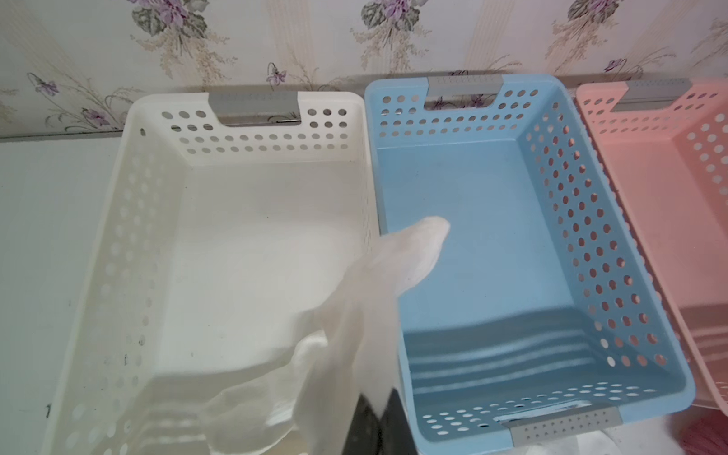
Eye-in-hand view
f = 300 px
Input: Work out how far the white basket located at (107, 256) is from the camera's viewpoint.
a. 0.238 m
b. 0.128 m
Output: a. 0.238 m
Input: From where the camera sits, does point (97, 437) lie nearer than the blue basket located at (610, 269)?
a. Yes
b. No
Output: a. Yes
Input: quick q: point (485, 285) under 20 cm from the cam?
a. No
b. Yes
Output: a. No
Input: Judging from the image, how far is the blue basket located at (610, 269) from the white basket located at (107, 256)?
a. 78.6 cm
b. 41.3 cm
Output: b. 41.3 cm
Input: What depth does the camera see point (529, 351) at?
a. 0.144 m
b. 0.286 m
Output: b. 0.286 m
